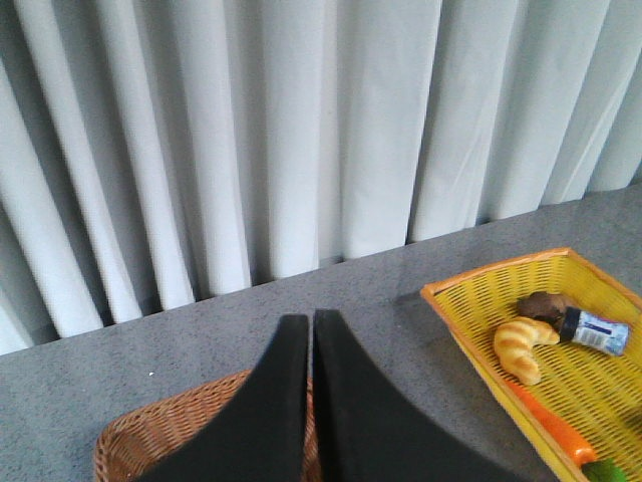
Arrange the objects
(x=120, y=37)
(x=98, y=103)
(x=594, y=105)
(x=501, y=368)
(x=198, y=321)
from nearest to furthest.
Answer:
(x=120, y=37) < (x=98, y=103) < (x=501, y=368) < (x=198, y=321) < (x=594, y=105)

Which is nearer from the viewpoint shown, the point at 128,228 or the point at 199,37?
the point at 199,37

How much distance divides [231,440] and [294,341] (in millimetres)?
31

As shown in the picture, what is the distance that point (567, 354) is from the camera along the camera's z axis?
67.4 centimetres

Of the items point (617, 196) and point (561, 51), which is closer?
point (561, 51)

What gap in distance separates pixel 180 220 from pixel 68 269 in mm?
157

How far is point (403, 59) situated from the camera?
677 mm

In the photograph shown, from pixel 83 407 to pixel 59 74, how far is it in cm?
40.7

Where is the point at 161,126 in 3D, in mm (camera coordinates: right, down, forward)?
(-201, -116, 618)

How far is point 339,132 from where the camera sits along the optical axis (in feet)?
2.369

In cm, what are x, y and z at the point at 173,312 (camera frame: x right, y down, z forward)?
(-23.0, 14.5, 76.5)

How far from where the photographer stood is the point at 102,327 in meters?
0.746

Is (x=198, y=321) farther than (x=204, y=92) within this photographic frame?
Yes

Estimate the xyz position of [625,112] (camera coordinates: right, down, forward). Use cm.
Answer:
(53.8, -18.7, 87.8)

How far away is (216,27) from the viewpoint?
21.95 inches

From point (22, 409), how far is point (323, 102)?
1.821ft

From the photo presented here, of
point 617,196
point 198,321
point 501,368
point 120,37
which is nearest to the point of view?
point 120,37

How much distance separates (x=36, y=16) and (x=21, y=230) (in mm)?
262

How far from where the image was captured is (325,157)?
727 millimetres

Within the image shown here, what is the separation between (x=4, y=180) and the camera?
570 millimetres

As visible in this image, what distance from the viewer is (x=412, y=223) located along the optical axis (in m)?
0.886

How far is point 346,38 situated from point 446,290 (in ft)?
1.278

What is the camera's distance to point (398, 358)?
0.695 m
